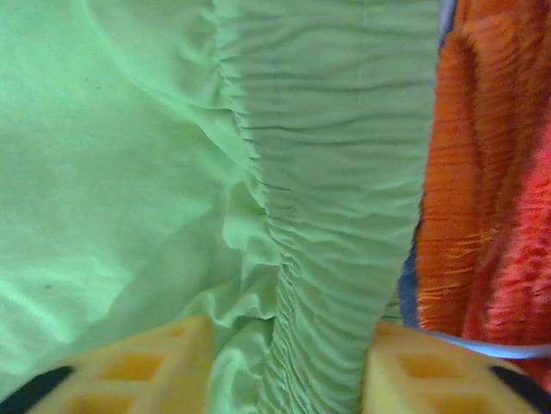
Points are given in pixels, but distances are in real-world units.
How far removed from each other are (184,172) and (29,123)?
0.06 m

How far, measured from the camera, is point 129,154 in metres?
0.13

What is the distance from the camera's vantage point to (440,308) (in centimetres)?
16.0

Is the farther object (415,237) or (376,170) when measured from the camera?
(415,237)

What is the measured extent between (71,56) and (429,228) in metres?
0.16

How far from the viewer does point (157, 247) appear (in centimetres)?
13.3

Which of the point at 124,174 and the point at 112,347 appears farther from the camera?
the point at 124,174

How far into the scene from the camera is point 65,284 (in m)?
0.13

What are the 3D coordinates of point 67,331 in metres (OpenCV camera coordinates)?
(-0.086, 0.052, 0.136)

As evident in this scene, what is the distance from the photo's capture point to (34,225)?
127 mm

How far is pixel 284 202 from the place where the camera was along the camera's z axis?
0.274 feet

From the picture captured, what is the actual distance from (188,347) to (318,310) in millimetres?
30

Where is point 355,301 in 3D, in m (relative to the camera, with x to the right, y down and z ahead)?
(0.017, 0.021, 0.074)

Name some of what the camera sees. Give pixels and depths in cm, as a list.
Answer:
- gathered waistband (344, 172): 7.3 cm

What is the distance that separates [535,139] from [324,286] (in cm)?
8.8

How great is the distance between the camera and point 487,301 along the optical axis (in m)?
0.13

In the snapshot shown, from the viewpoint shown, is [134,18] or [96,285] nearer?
[134,18]

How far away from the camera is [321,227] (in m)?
0.08
